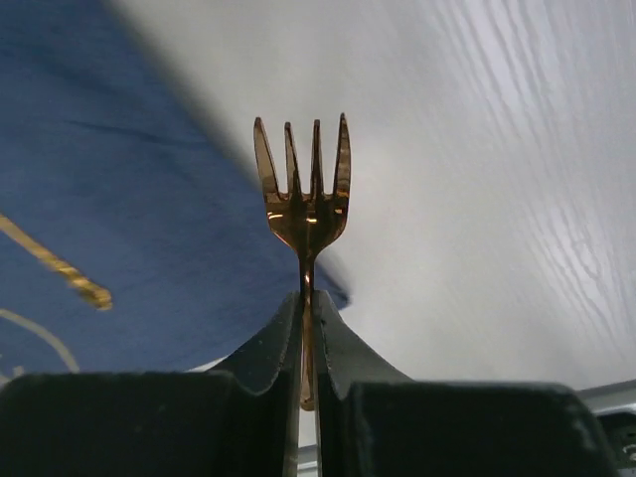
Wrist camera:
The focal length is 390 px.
Q: Where in the image can you see the golden fork?
A: (307, 221)
Q: Estimate depth: the blue mat at (119, 219). No need to be exact.
A: 21 centimetres.
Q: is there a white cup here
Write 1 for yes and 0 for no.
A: 0
